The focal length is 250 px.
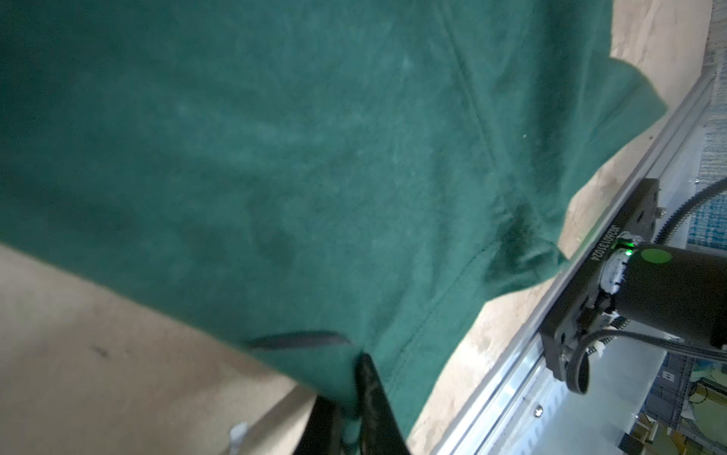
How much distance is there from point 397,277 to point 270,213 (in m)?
0.051

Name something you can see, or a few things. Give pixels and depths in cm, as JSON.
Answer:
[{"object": "dark green t-shirt", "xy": [314, 157], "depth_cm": 6.8}]

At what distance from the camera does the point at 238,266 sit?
2.61 inches

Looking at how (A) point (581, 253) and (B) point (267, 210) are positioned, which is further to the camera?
(A) point (581, 253)

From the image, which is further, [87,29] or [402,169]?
[402,169]

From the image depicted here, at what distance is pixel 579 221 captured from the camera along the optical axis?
190 mm

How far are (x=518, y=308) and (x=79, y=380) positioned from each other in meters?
0.205

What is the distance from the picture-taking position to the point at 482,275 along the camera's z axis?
0.389 feet

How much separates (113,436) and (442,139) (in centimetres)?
12.2

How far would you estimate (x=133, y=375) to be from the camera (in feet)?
0.209

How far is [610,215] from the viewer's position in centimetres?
22.0

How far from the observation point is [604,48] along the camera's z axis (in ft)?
0.434

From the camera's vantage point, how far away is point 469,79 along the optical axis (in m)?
0.085

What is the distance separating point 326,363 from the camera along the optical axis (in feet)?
0.274

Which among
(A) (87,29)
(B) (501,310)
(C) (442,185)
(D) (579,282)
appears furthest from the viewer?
(D) (579,282)

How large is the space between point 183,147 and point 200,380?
60 millimetres

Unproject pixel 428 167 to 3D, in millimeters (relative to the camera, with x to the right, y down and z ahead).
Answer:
(27, -17, 87)

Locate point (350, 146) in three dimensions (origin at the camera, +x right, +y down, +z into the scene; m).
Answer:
(0.000, -0.020, 0.072)
